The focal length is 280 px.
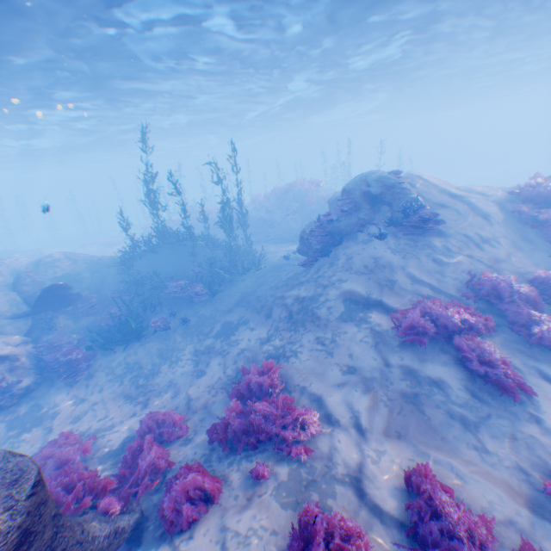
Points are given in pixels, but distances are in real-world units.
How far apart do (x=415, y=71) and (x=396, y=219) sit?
24.6m

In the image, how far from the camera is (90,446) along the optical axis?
7422 mm

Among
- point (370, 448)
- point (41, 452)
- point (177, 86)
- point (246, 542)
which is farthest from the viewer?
point (177, 86)

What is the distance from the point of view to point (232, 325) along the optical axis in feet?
39.4

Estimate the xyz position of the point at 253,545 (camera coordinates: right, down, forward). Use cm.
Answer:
(-31, 377, 384)

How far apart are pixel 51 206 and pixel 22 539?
374 inches

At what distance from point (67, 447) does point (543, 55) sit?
46.1 meters

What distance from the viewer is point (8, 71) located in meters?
15.2

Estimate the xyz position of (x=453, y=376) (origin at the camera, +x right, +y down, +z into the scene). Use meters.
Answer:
(4.18, 2.38, 6.48)

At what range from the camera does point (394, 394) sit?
6.48 meters

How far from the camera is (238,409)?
6.57m

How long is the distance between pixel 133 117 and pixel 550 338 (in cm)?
3419

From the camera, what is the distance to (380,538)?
399 cm

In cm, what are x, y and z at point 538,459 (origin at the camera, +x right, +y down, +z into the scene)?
(482, 337, 505)

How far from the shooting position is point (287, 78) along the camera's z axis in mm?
23016

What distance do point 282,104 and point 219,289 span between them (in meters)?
25.9

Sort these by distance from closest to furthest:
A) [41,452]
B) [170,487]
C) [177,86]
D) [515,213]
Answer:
[170,487] < [41,452] < [515,213] < [177,86]

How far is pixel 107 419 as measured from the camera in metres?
9.33

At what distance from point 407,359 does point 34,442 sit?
11.8 m

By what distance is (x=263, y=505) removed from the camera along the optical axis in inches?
176

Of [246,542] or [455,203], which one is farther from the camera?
[455,203]

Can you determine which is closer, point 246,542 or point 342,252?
point 246,542

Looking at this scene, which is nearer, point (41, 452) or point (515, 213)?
point (41, 452)
